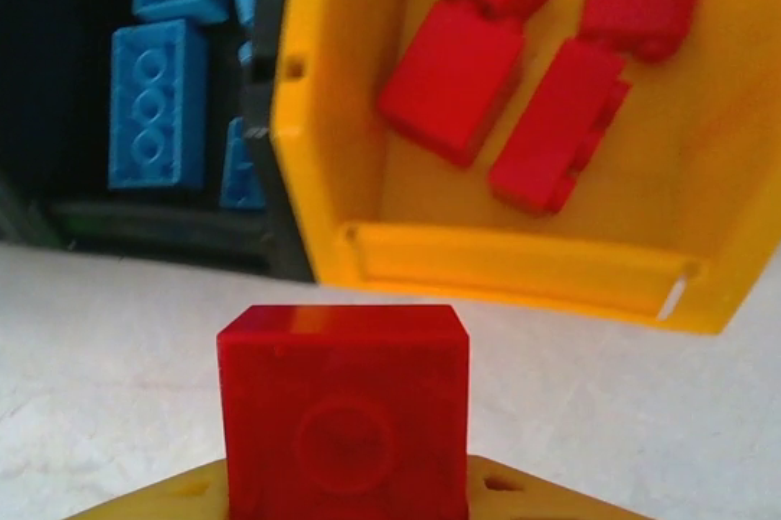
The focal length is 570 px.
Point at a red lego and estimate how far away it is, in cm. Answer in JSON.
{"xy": [346, 398], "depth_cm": 6.9}
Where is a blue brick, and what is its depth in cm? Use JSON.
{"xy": [160, 58], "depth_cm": 22.1}
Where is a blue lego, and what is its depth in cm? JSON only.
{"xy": [239, 195], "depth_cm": 21.1}
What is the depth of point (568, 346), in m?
0.20
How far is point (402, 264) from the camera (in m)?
0.17
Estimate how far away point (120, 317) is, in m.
0.26
